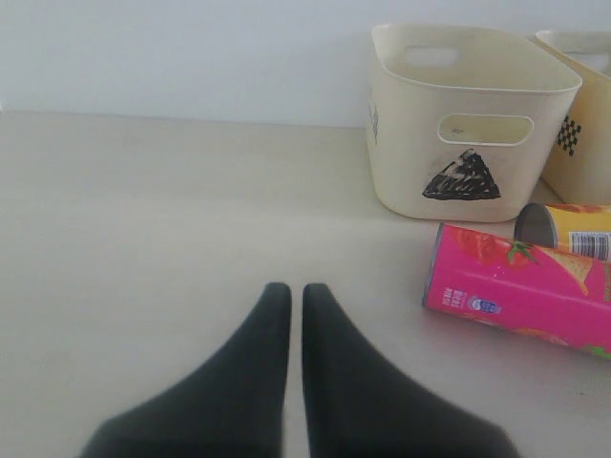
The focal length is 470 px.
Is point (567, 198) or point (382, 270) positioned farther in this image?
point (567, 198)

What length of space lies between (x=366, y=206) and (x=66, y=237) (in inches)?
11.56

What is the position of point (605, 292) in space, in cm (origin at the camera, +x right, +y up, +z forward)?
(20.0, -5.6, 31.4)

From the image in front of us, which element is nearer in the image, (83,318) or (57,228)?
(83,318)

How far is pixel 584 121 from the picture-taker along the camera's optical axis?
18.72 inches

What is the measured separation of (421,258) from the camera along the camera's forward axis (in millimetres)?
432

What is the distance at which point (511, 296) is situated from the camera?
0.325 meters

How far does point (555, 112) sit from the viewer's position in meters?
0.410

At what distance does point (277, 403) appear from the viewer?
67 mm

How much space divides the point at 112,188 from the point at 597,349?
0.461 meters

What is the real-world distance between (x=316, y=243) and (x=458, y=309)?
0.481 ft

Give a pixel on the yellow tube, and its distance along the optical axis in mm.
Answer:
[570,230], 374 mm

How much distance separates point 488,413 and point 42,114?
652 mm

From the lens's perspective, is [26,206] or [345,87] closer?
[26,206]

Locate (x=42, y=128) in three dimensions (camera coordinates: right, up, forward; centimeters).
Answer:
(-34.3, 10.4, 62.5)

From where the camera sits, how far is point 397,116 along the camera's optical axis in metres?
0.436

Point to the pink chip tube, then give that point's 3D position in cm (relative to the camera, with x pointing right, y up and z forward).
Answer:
(520, 301), at (14.8, -6.4, 32.4)

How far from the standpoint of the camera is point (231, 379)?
0.071 m

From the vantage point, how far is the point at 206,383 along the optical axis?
0.070m
